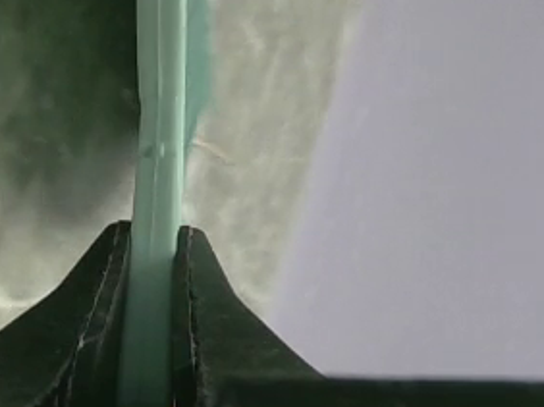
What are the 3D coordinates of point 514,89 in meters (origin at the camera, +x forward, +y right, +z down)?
(0.465, 0.142, -0.068)

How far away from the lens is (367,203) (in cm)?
48.5

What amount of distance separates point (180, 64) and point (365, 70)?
14.35 inches

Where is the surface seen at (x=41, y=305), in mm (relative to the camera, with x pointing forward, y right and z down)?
(99, -31, 14)

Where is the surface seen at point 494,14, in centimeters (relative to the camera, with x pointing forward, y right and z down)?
(47.2, 13.4, -11.5)

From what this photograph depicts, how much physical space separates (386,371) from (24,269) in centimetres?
30.0

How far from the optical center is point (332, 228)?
1.603ft

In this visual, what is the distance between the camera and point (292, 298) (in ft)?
1.585

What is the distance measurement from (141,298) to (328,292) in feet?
1.242

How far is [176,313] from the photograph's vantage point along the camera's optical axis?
98 millimetres

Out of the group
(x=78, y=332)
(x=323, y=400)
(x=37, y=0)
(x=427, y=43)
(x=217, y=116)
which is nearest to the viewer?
(x=323, y=400)

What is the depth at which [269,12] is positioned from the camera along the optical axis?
329 mm

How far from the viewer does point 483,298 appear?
45.5 cm

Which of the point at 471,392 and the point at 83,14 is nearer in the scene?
the point at 471,392

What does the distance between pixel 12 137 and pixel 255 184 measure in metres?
0.192

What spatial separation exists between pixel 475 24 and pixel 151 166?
384mm

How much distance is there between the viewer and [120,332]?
0.100m

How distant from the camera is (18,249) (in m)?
0.208

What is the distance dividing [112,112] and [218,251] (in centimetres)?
13.1

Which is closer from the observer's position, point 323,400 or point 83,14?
point 323,400

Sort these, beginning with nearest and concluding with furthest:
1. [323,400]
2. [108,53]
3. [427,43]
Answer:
[323,400] < [108,53] < [427,43]

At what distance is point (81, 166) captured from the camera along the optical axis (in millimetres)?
227

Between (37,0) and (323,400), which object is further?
(37,0)
